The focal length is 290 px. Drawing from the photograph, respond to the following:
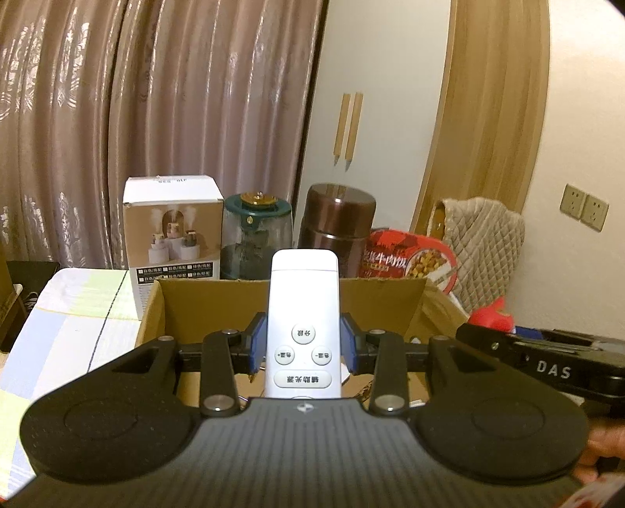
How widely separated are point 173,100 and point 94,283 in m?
0.966

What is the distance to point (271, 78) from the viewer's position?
3.691 ft

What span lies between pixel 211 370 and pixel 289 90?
1.334 meters

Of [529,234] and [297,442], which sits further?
[529,234]

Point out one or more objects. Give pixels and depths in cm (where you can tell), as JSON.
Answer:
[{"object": "checked cloth", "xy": [74, 317], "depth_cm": 33.8}, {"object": "white product carton", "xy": [172, 231], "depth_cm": 34.5}, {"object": "red meal tub", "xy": [410, 260], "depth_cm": 51.8}, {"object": "green-lidded glass jar", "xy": [256, 238]}, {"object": "white remote control", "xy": [305, 309], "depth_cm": 15.0}, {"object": "brown flask", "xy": [336, 231], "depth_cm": 43.5}]

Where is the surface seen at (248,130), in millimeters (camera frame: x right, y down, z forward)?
(-240, -503, 1164)

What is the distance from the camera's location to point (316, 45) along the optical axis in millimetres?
1071

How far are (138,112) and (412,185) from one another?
1.089 metres

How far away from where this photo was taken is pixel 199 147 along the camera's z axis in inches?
45.00

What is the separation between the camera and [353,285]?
33.4 centimetres

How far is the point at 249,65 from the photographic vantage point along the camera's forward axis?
103.8 cm

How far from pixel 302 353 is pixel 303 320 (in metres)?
0.017

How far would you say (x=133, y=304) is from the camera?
404 mm

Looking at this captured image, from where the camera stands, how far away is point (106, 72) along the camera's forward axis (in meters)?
0.830

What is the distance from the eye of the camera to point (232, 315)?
0.309 metres

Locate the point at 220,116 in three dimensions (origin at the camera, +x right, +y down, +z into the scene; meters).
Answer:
(-0.363, -0.564, 1.127)

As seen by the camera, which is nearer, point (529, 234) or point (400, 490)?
point (400, 490)

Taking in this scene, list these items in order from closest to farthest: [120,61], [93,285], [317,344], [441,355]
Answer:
1. [441,355]
2. [317,344]
3. [93,285]
4. [120,61]
